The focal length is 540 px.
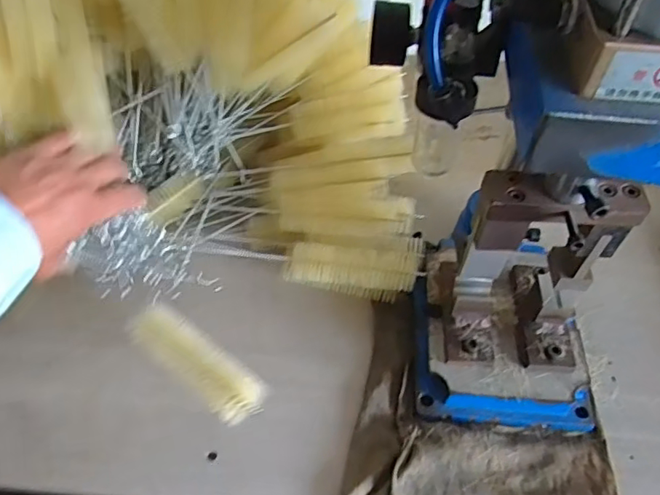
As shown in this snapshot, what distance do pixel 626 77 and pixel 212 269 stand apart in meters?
0.398

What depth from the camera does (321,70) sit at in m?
0.562

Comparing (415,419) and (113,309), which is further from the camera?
(113,309)

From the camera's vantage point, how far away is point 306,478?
0.433 m

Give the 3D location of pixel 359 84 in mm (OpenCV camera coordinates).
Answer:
(31, -169, 565)

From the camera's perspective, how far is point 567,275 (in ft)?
1.330

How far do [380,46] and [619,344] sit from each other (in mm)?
358

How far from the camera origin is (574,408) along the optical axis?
0.450 metres

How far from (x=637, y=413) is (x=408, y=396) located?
199mm

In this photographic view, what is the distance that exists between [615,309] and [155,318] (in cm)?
42.6

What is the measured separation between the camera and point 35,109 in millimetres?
462

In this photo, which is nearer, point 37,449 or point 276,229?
point 37,449

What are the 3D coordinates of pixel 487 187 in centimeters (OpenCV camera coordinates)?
(10.4, -4.0, 35.8)

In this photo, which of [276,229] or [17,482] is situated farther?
[276,229]

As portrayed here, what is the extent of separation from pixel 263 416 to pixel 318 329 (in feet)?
0.302

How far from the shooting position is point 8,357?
19.55 inches

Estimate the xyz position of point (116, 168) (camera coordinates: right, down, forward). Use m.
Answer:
(-0.188, -0.070, 0.484)

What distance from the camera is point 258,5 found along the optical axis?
18.68 inches

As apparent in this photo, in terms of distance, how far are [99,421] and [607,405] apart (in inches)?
17.21

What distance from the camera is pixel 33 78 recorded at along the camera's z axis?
0.459m

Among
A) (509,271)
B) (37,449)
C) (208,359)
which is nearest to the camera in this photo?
(208,359)

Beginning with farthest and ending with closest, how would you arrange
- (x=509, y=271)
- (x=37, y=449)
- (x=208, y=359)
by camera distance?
(x=509, y=271) > (x=37, y=449) > (x=208, y=359)

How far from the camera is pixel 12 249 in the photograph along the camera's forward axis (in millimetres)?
376
